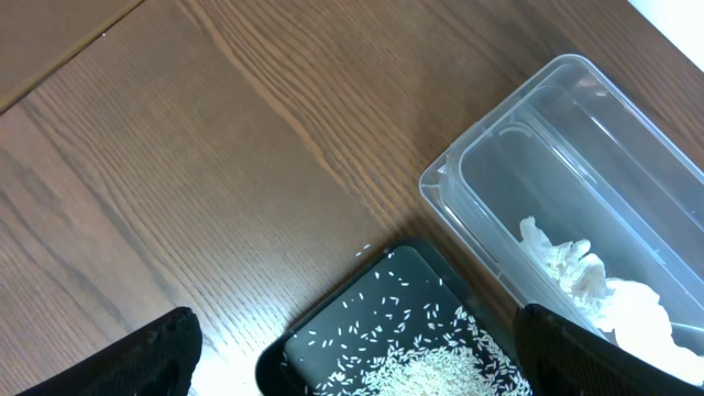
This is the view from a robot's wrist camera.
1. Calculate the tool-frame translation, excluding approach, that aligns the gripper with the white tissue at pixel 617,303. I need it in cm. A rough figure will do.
right 22 centimeters, then down 14 centimeters
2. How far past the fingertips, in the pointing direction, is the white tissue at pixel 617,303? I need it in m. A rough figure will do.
0.16 meters
